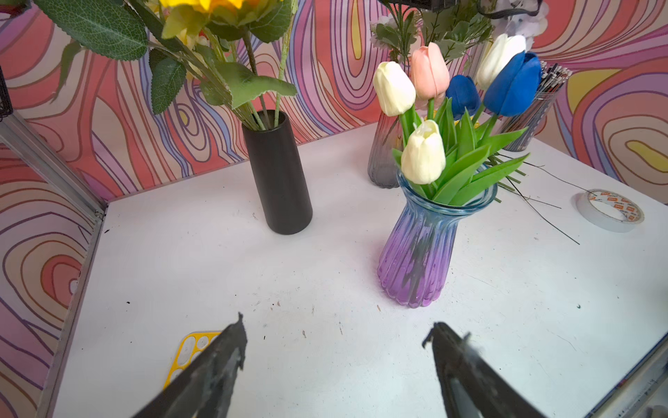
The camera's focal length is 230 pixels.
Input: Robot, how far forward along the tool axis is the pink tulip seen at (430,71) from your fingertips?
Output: 17.9 centimetres.
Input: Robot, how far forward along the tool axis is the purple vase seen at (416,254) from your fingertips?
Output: 17.6 centimetres.
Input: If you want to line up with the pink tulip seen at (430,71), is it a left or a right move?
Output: Right.
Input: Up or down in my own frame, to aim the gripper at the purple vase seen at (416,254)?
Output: Down.
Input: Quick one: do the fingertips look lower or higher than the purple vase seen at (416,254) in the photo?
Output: Lower.
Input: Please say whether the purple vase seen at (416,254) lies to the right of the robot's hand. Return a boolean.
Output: True
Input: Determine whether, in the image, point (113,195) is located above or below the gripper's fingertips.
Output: Above.
